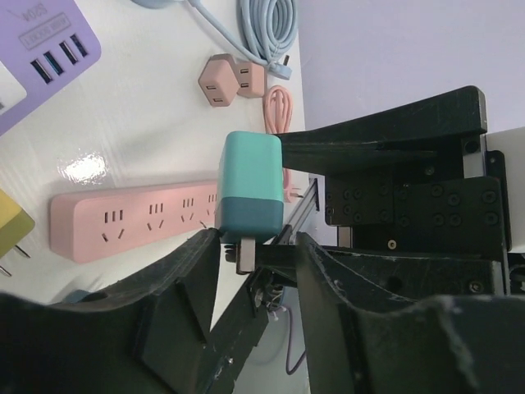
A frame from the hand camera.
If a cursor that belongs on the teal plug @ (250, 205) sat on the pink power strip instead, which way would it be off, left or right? left
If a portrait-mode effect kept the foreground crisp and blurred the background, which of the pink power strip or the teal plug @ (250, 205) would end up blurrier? the pink power strip
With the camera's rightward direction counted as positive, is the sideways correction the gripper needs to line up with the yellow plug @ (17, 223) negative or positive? negative
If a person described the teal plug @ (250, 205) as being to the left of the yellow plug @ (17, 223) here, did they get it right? no
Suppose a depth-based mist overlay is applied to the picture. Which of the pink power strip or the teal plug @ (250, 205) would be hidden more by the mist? the pink power strip
